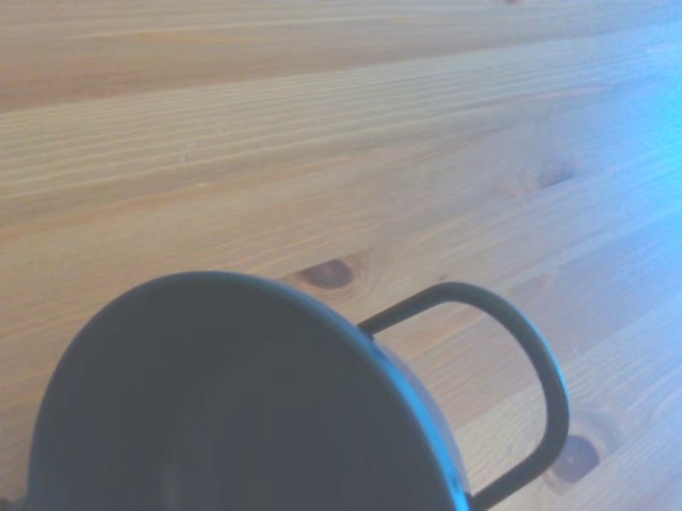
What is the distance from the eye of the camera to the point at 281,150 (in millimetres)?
320

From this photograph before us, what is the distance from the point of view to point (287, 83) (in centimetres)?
34.4

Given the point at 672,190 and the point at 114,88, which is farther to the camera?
the point at 672,190

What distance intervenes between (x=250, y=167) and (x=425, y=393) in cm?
13.1

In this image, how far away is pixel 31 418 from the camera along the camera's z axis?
21.8 cm

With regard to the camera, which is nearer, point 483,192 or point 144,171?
point 144,171

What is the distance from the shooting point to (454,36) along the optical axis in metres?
0.430

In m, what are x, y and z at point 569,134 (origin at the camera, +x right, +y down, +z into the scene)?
(0.150, -0.081, 0.431)

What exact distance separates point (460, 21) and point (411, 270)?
0.692ft

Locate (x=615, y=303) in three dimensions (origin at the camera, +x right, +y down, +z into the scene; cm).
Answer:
(15.4, 2.5, 36.9)

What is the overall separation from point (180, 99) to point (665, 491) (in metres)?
0.298

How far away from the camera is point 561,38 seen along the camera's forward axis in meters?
0.485

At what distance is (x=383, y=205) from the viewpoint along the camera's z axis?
1.084ft

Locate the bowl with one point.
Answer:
[236,406]

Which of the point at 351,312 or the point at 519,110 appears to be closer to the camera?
the point at 351,312

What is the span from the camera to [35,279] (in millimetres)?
240

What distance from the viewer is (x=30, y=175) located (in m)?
0.259

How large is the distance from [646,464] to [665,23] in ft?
1.379
